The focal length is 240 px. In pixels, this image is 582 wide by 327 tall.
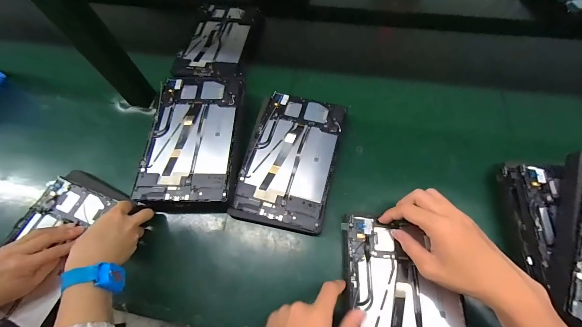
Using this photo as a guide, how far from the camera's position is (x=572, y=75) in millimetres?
519

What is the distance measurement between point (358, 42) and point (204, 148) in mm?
509

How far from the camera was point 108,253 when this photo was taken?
1.027 feet

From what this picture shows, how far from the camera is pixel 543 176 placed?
1.219ft

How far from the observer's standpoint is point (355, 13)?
0.63 meters

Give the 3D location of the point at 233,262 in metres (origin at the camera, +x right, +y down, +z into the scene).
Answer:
(-0.093, 0.160, 0.395)

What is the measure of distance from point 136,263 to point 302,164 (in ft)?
1.05

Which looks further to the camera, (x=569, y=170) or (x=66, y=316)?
(x=569, y=170)

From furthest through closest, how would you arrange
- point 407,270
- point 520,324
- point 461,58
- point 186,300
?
point 461,58 → point 186,300 → point 407,270 → point 520,324

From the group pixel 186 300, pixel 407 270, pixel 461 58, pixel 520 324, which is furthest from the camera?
pixel 461 58

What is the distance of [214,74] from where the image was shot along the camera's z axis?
1.708 ft

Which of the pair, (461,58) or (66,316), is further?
(461,58)

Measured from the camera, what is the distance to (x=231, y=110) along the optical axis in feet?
1.43

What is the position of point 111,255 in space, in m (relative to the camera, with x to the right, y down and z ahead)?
(-0.232, 0.120, 0.316)

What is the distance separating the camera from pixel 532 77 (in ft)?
1.82

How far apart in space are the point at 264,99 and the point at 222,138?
123 millimetres

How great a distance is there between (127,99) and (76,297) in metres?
0.36

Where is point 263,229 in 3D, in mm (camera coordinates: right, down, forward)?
(-46, 108, 404)

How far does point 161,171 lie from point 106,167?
16.0cm

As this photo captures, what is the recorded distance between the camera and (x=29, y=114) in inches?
20.87

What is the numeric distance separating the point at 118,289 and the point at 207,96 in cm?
32.3

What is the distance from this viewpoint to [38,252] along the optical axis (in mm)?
346
